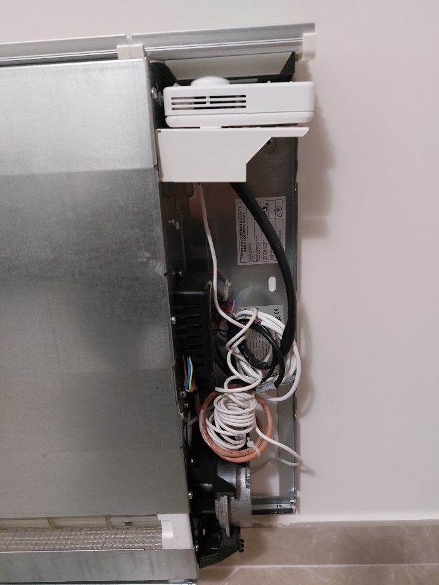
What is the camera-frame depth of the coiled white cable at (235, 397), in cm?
48.4
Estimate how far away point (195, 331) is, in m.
0.463
